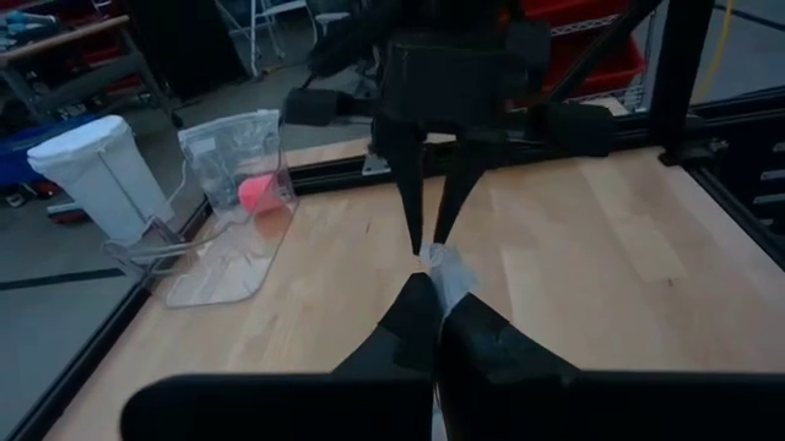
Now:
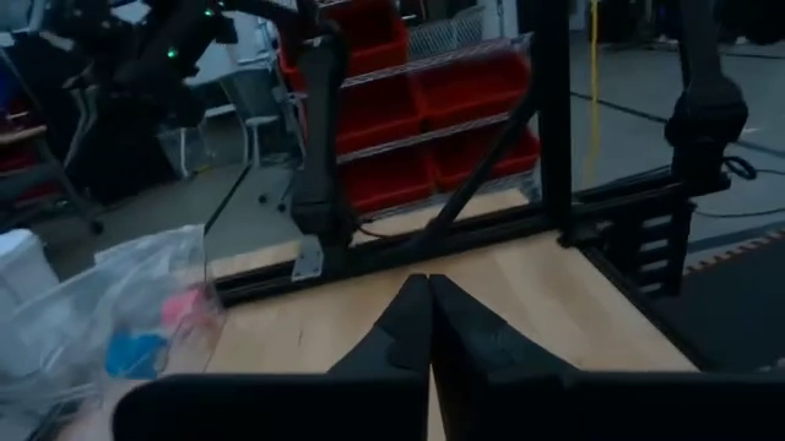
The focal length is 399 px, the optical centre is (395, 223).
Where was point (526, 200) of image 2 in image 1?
[626, 111]
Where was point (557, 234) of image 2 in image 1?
[660, 151]
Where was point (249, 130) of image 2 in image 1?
[319, 28]
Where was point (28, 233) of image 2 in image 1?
[121, 119]
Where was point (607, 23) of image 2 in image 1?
out of view
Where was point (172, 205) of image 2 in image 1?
[243, 103]
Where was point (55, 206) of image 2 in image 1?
[141, 97]
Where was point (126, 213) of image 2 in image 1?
[202, 109]
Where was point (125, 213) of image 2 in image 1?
[201, 109]
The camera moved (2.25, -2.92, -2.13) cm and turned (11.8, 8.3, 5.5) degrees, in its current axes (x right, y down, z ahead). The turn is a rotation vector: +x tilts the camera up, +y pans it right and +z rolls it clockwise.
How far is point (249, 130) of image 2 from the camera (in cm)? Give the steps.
In image 1: (319, 28)
Lens distortion: small
With the camera's turn undone = (319, 28) rotated by (-11.8, -8.3, -5.5) degrees = (251, 126)
Disparity in y = 126 - 130 = -4 px, too small to triangulate
Depth by eye ~ 290.8 cm
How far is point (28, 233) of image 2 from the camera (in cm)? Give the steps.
In image 1: (121, 119)
Lens distortion: small
With the camera's turn undone = (121, 119) rotated by (-11.8, -8.3, -5.5) degrees = (29, 228)
Disparity in y = 228 - 233 = -5 px, too small to triangulate
Depth by eye ~ 188.5 cm
